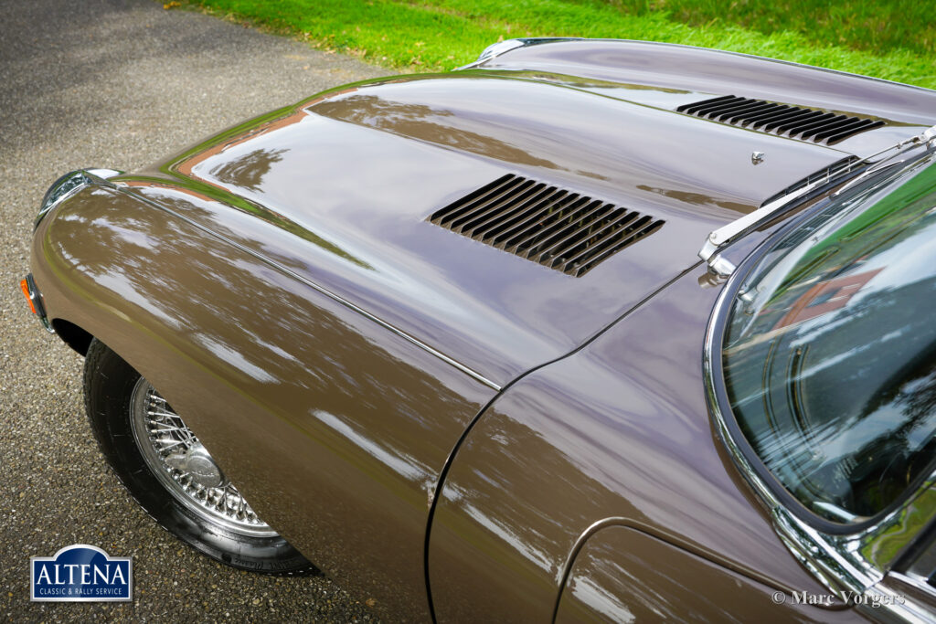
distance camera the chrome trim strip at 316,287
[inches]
Approximately 71.7in.
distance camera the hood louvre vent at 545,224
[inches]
Approximately 76.3in.
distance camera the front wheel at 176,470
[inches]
Approximately 91.1in.
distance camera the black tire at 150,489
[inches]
Approximately 91.4in.
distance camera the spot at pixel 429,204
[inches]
Approximately 78.7in.
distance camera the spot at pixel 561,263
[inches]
Approximately 71.8in.
